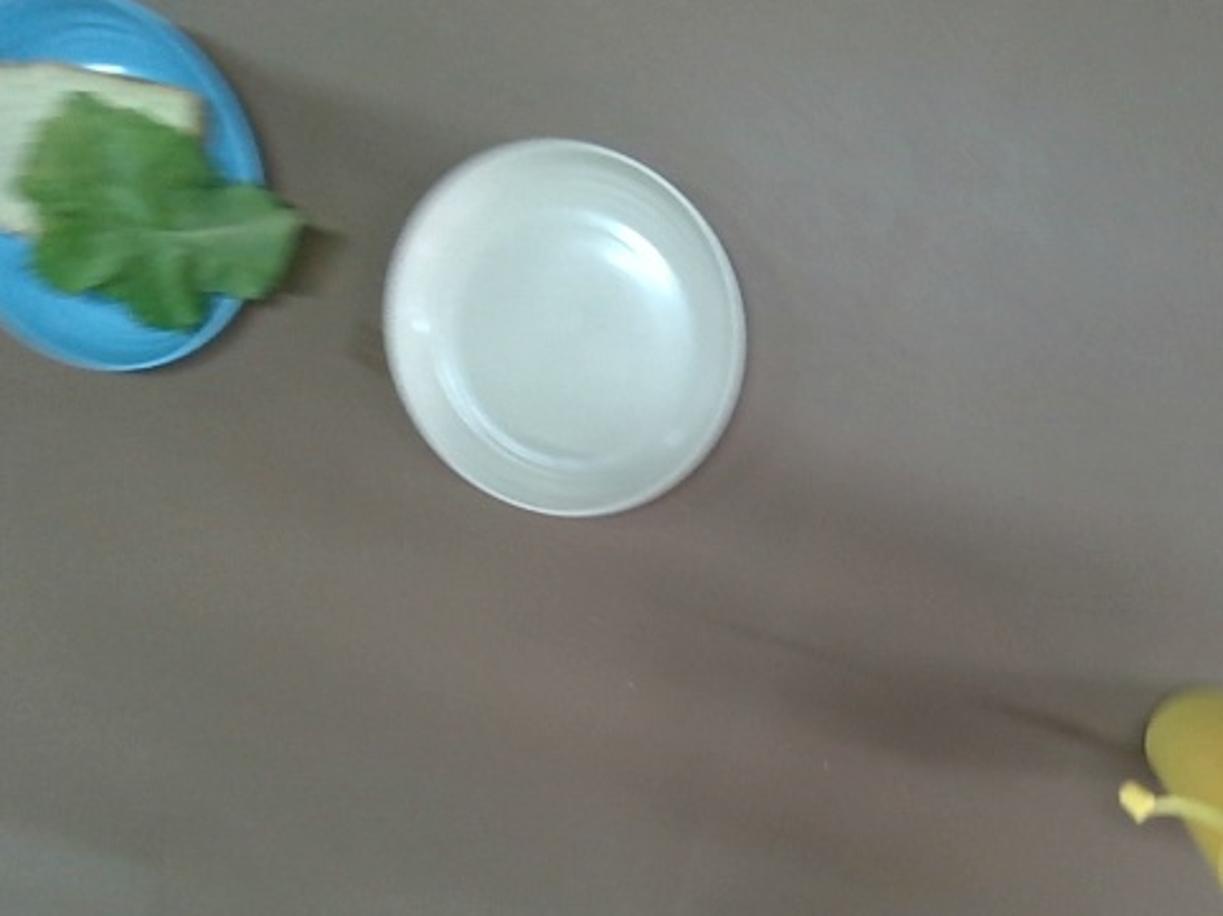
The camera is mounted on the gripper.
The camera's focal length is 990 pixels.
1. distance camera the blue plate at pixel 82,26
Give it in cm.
52.7 cm
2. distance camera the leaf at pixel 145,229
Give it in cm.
53.4 cm
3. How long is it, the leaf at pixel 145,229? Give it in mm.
158 mm
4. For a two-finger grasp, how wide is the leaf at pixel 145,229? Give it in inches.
3.9 in
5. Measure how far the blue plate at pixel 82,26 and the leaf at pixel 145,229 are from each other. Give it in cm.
11.1 cm
